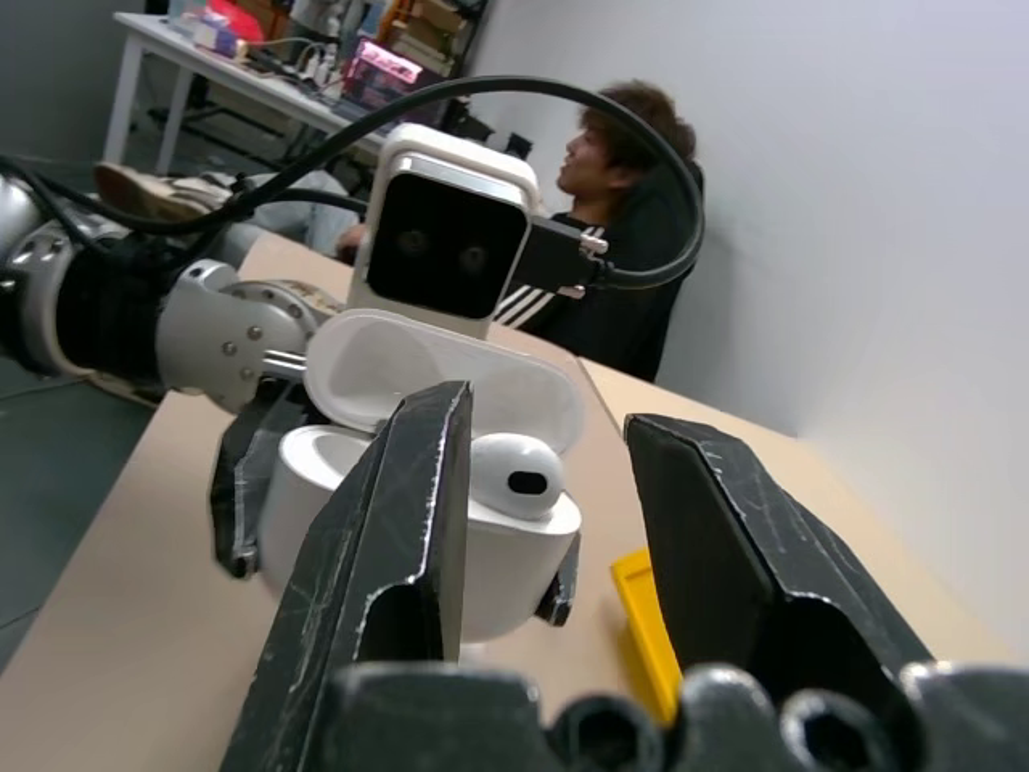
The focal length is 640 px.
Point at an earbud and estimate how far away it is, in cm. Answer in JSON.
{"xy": [516, 470], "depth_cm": 11.8}
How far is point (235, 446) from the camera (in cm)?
14.3
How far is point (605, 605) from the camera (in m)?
0.384
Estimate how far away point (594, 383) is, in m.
0.709
